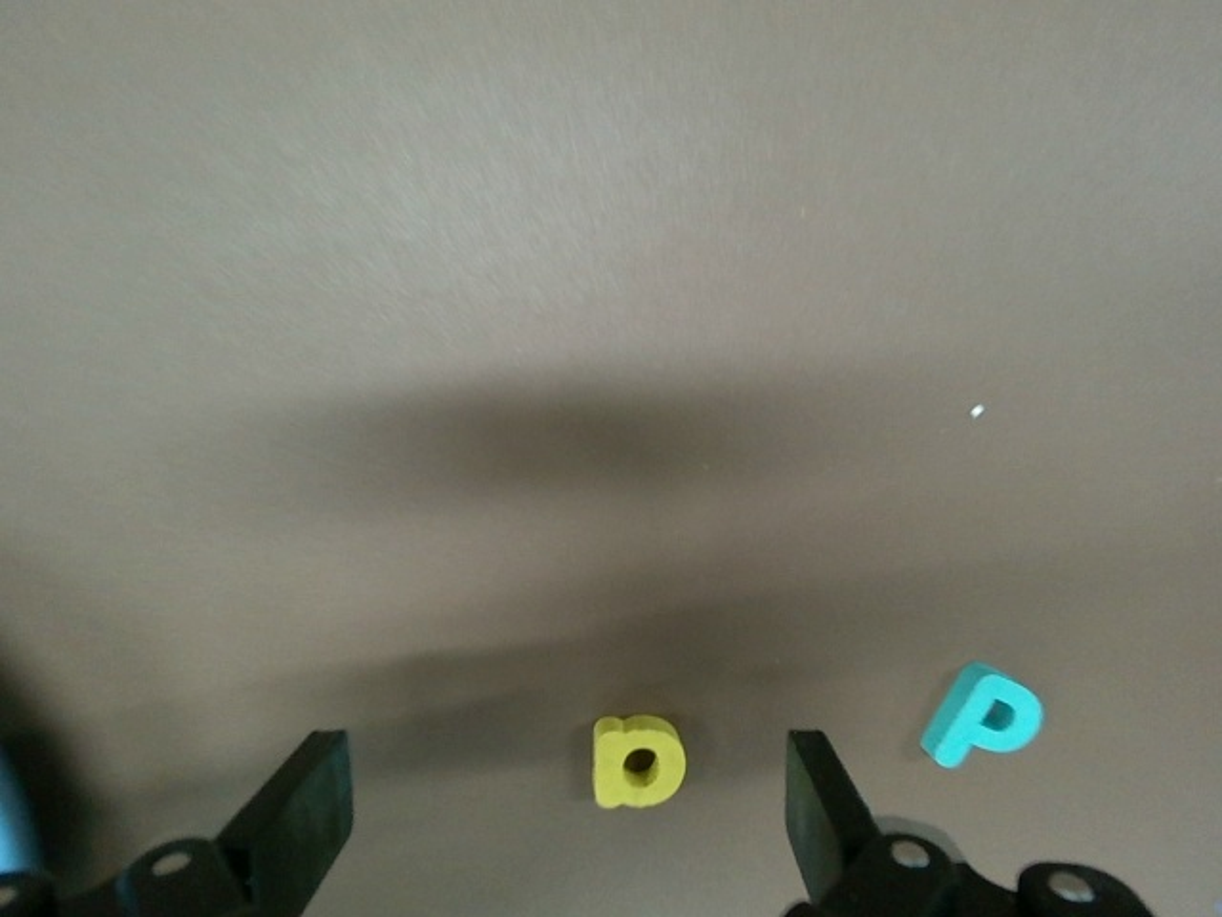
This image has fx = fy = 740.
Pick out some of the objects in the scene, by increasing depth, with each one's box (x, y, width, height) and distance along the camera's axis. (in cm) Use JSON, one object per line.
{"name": "yellow foam letter", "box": [594, 714, 91, 94], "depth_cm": 20.8}
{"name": "blue object", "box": [920, 661, 123, 107], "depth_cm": 20.8}

